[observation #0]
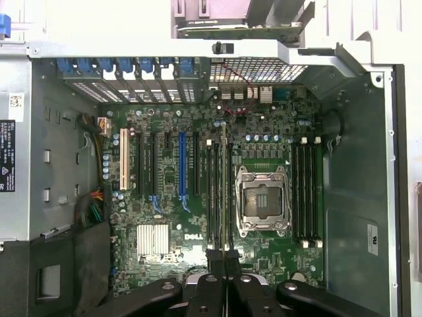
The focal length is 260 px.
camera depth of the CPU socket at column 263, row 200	378 mm
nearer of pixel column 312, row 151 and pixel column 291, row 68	Pixel column 291, row 68
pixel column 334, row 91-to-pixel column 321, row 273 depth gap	81 mm
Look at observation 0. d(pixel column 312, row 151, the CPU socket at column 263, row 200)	103 mm
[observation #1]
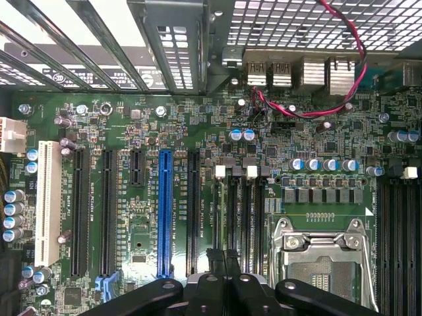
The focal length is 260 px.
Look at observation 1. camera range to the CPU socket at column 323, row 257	197 mm
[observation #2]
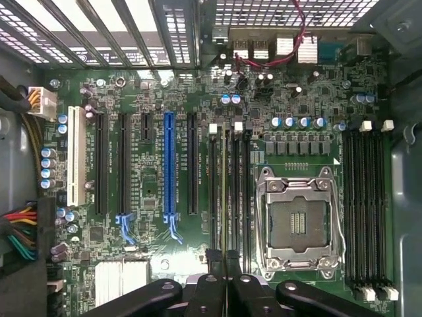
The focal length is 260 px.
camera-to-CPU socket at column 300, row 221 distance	242 mm
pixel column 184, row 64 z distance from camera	238 mm
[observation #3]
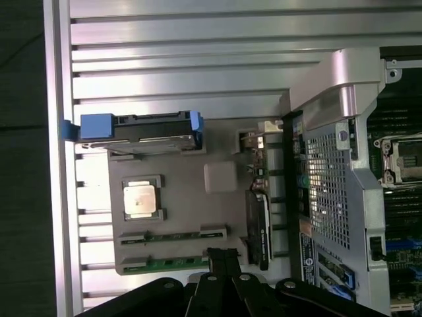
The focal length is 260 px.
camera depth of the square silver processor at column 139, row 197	353 mm
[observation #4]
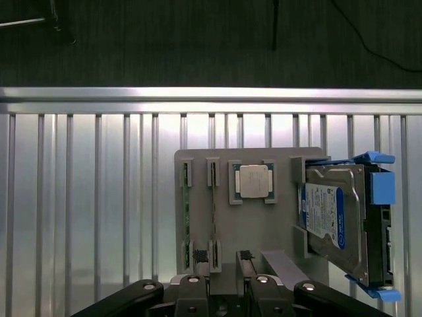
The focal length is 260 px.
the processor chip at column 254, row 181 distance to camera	344 mm
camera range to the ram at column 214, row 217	348 mm
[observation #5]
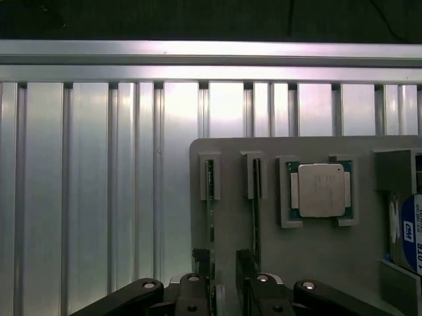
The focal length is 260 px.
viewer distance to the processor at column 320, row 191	208 mm
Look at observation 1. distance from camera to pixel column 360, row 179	202 mm
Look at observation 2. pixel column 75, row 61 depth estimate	229 mm
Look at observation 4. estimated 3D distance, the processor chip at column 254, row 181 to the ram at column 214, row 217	72 mm
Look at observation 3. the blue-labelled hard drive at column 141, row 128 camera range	222 mm
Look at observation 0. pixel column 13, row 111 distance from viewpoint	229 mm
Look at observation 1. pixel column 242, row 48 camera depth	166 mm
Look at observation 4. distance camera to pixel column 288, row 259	323 mm
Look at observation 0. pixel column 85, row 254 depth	281 mm
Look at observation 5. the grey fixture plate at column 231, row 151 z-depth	222 mm
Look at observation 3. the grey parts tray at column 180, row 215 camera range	367 mm
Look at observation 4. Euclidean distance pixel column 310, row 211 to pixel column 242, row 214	88 mm
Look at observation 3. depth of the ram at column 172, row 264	352 mm
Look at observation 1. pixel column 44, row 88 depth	188 mm
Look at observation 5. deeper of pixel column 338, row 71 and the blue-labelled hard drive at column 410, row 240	Pixel column 338, row 71
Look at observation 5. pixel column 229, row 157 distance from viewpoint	222 mm
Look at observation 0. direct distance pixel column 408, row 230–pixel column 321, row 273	180 mm
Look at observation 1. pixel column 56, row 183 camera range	187 mm
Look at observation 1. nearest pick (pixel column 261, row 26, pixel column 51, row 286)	Pixel column 261, row 26
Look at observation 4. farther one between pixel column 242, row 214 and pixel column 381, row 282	Pixel column 242, row 214
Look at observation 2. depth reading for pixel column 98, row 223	239 mm
